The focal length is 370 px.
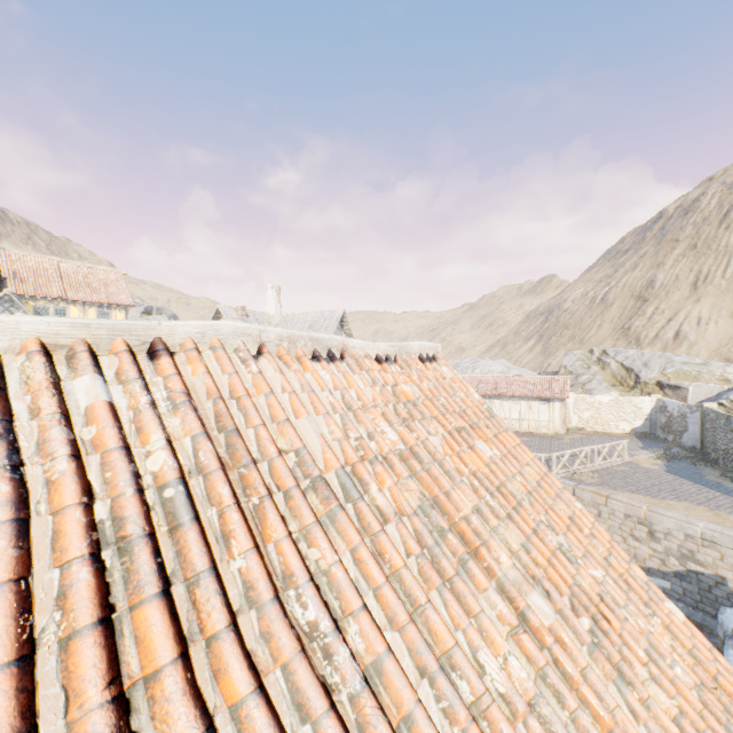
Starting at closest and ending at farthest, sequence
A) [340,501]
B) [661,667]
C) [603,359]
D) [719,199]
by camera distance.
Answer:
[340,501], [661,667], [603,359], [719,199]

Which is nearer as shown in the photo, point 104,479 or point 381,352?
point 104,479

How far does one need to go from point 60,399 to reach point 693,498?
2135 cm

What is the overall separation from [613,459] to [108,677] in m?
25.0

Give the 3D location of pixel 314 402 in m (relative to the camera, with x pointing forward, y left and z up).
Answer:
(2.67, 0.38, -0.26)

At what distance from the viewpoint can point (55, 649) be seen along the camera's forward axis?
1.11 m

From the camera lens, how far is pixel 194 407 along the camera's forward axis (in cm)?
200

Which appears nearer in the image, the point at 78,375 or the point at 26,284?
the point at 78,375

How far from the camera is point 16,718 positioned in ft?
3.11

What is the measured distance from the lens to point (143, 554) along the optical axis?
1.37 meters

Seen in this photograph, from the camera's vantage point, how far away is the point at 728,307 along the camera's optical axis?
4791 cm

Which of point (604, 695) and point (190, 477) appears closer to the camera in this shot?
point (190, 477)

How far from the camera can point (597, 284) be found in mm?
76375

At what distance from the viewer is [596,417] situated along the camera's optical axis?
101 feet

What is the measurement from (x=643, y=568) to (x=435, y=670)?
17.8m

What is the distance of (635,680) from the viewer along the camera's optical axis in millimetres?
2465

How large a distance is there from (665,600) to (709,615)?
14.1 metres

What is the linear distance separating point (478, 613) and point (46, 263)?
33.1 metres

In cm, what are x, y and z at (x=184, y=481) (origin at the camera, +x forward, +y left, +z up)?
(168, 83, -53)

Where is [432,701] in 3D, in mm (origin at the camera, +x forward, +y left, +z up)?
(1644, -295, -1502)

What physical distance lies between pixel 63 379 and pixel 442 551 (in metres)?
2.29

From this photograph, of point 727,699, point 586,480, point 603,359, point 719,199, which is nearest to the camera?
point 727,699

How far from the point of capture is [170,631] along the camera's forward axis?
1248mm
